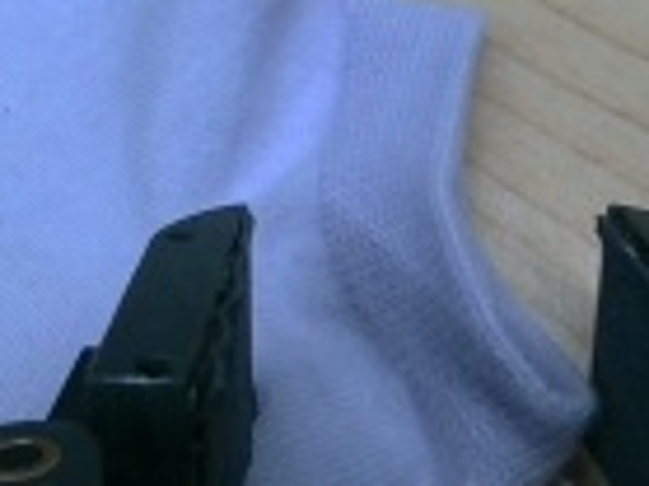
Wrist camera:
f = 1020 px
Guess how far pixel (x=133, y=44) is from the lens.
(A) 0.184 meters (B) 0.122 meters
(B)
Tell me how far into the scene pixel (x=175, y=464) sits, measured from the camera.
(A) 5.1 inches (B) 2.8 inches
(B)
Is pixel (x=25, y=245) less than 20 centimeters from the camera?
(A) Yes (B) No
(A)
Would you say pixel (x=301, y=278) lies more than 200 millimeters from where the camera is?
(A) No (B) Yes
(A)
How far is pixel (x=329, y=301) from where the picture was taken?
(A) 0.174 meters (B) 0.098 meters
(B)
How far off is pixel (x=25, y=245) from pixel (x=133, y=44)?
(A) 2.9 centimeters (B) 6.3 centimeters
(A)
